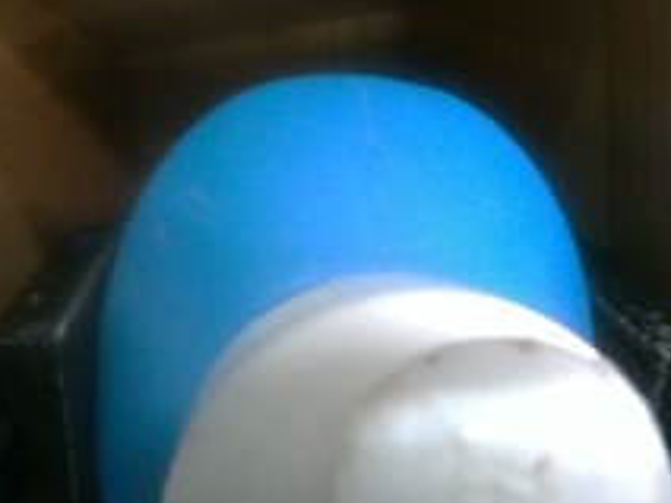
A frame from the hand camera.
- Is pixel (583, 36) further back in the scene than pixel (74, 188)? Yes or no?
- no
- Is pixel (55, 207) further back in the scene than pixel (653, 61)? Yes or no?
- yes
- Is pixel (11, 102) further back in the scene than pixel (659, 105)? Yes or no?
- yes
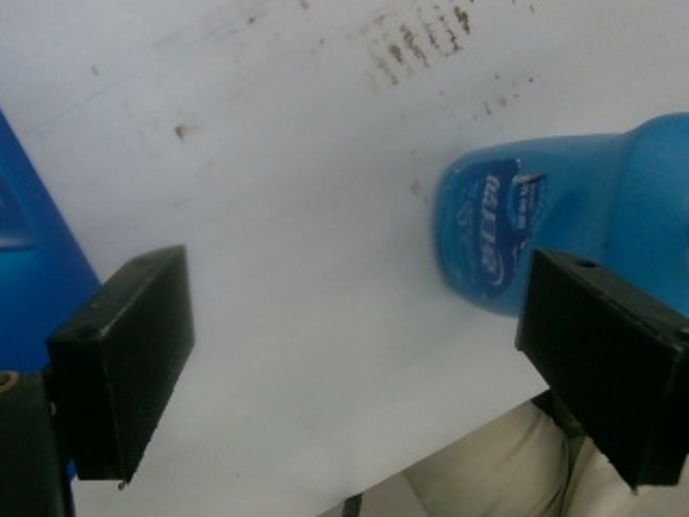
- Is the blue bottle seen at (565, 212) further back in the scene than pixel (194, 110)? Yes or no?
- no
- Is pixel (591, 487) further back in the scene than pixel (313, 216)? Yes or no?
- yes
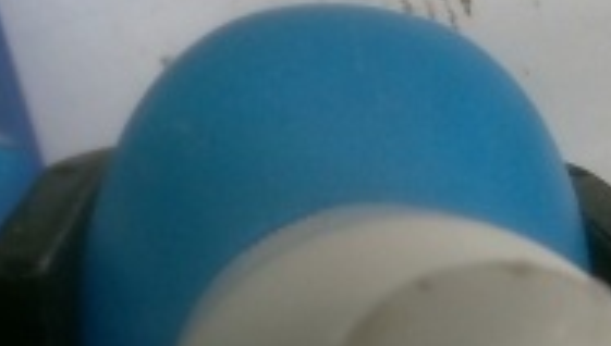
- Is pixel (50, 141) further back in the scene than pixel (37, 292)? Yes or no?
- yes
